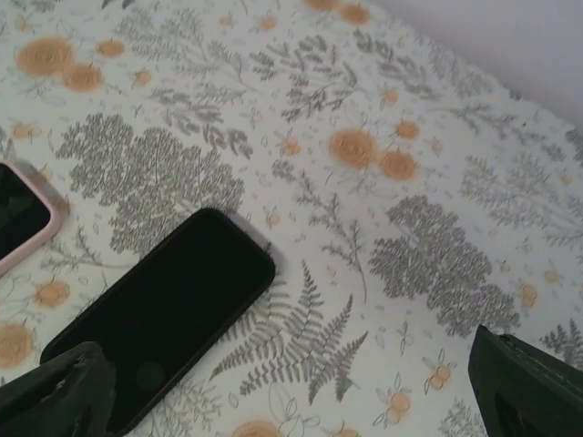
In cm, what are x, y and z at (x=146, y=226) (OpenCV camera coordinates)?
(-10.8, 0.6, 29.0)

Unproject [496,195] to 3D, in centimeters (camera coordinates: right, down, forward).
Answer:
(17.2, -1.9, 32.7)

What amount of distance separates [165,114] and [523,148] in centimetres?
31.5

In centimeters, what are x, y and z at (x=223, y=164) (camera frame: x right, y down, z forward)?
(-5.5, -4.3, 31.5)

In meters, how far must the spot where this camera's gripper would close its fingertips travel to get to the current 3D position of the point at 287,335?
0.179

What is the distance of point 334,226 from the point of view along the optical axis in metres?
0.303

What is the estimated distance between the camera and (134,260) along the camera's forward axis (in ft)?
0.916

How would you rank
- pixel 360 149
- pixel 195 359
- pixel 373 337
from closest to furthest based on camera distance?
pixel 195 359 < pixel 373 337 < pixel 360 149

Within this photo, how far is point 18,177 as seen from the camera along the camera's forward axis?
284 millimetres

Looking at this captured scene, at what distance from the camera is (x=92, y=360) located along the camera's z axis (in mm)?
87

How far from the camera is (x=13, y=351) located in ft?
0.818

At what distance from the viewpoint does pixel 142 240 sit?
0.285m

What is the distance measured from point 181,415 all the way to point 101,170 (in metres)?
0.189

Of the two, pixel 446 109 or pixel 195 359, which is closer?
pixel 195 359

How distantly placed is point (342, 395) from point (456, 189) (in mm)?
188

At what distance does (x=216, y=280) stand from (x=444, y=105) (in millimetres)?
258

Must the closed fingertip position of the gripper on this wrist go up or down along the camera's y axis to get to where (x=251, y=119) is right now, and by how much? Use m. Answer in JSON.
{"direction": "up", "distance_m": 0.119}

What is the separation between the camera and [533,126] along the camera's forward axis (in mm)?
359

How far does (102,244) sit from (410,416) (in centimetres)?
24.4

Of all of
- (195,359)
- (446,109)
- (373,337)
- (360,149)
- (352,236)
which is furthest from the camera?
(446,109)

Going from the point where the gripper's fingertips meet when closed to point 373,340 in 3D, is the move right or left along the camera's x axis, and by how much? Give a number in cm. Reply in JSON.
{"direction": "right", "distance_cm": 5.6}

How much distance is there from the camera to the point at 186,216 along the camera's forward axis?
0.296m

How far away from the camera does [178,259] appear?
10.76 inches

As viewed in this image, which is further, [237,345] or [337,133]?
[337,133]

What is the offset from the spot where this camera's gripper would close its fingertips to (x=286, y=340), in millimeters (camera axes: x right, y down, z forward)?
(-5, 49, 172)

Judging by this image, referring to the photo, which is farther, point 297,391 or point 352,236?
point 352,236

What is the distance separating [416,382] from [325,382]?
0.063 m
